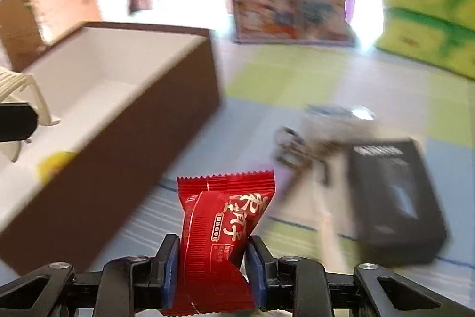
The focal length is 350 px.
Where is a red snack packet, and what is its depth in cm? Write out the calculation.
Location: (225, 208)
Edges: (212, 312), (227, 174)
Size in pixels = sqrt((227 - 212)**2 + (312 - 174)**2) = 139 px
True size ~ 5.2 cm
Distance = focal length * true size / size in pixels = 350 * 5.2 / 139 = 13.1 cm
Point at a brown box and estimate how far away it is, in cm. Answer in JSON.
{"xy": [138, 66], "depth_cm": 51.9}
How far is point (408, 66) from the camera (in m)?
0.495
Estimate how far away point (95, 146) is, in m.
0.295
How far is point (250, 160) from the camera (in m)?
0.407
